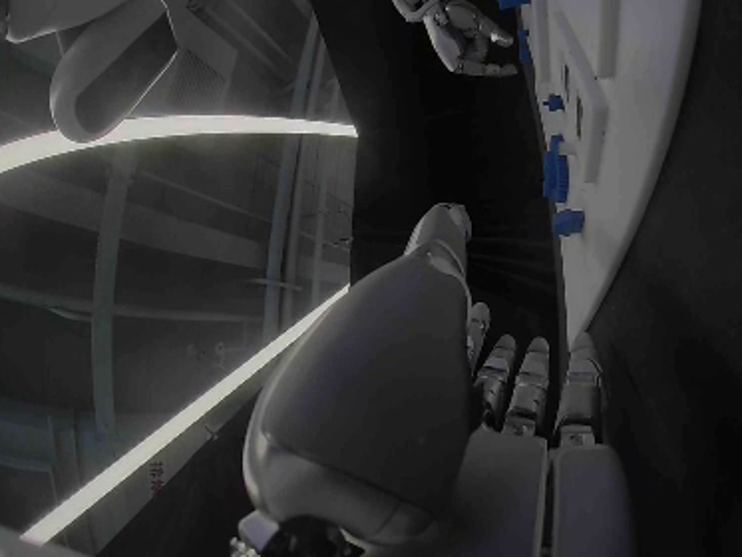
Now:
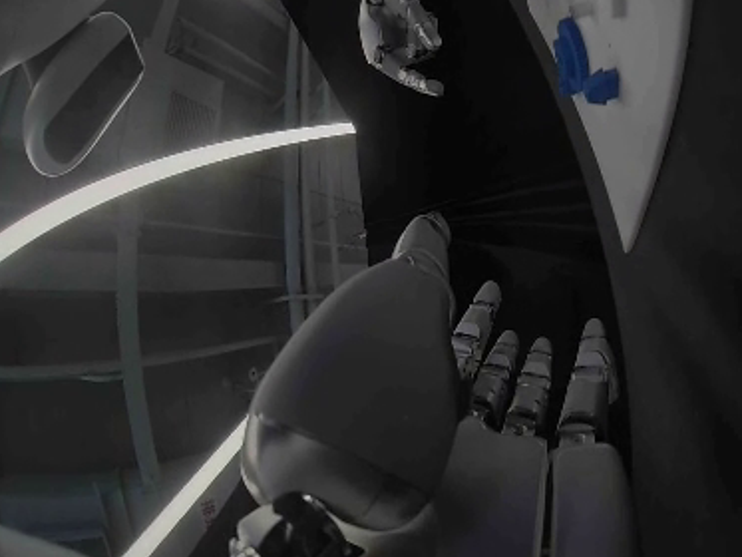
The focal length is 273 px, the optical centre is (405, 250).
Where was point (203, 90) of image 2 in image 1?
[217, 55]
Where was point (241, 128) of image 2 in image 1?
[248, 103]
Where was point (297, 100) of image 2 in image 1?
[306, 90]
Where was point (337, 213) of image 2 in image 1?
[326, 210]
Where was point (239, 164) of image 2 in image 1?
[239, 138]
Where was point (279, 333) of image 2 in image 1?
[251, 314]
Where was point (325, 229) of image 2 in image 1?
[312, 223]
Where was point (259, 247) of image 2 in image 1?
[246, 225]
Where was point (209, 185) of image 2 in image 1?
[207, 152]
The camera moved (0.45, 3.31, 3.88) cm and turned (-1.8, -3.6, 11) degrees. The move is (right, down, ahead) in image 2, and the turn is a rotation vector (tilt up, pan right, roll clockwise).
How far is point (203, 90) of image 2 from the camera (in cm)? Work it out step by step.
Match in image 1: (217, 55)
Lens distortion: too large to triangulate
Depth ≈ 197.8 cm
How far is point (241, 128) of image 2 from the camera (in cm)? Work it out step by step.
Match in image 1: (248, 103)
Lens distortion: too large to triangulate
Depth ≈ 234.4 cm
